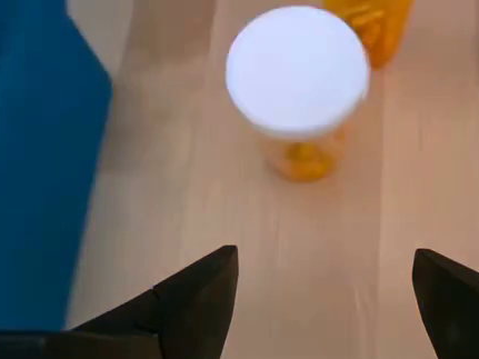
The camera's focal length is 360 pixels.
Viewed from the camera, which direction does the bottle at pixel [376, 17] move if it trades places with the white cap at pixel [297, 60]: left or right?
left
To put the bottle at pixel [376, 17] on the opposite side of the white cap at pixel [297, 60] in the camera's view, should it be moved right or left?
left
